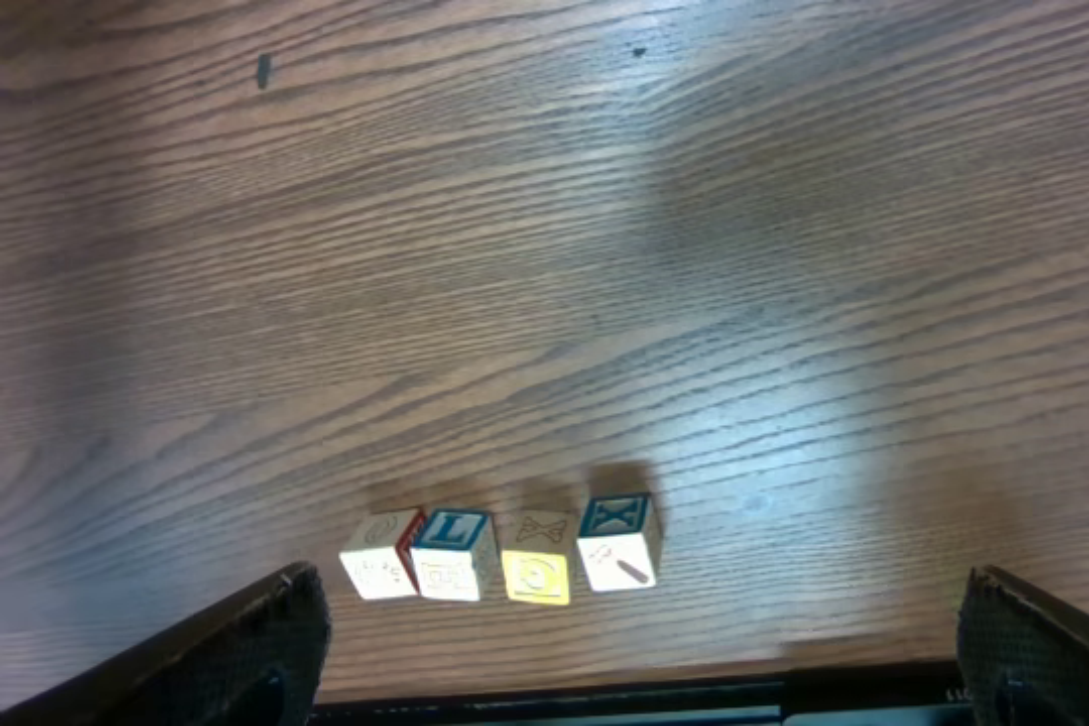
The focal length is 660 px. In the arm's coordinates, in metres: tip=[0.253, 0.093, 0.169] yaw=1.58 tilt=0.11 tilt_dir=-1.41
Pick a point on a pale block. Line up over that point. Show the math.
Pale block: pixel (620, 533)
Spot straight below the gripper: (691, 255)
Gap right in the picture: about -0.025 m
Gap up in the picture: about -0.117 m
Picture right, in the arm's axes = (cos(yaw), sin(yaw)) = (cos(1.58), sin(1.58)) = (-0.009, 1.000)
Picture up, in the arm's axes = (-sin(yaw), cos(yaw)) = (-1.000, -0.009)
Move = gap right * picture right + gap up * picture up = -0.025 * (-0.009, 1.000) + (-0.117) * (-1.000, -0.009) = (0.117, -0.024) m
Target = tip + move = (0.253, 0.093) + (0.117, -0.024) = (0.370, 0.069) m
Distance to move = sqrt(0.117^2 + (-0.024)^2) = 0.119 m
Lined up already (within 0.02 m)? 0.119 >= 0.02, so no
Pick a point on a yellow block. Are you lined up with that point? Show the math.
Yellow block: pixel (535, 571)
Spot straight below the gripper: (691, 255)
Gap right in the picture: about -0.064 m
Gap up in the picture: about -0.141 m
Picture right, in the arm's axes = (cos(yaw), sin(yaw)) = (cos(1.58), sin(1.58)) = (-0.009, 1.000)
Picture up, in the arm's axes = (-sin(yaw), cos(yaw)) = (-1.000, -0.009)
Move = gap right * picture right + gap up * picture up = -0.064 * (-0.009, 1.000) + (-0.141) * (-1.000, -0.009) = (0.142, -0.063) m
Target = tip + move = (0.253, 0.093) + (0.142, -0.063) = (0.395, 0.030) m
Distance to move = sqrt(0.142^2 + (-0.063)^2) = 0.155 m
Lined up (within 0.02 m)? 0.155 >= 0.02, so no
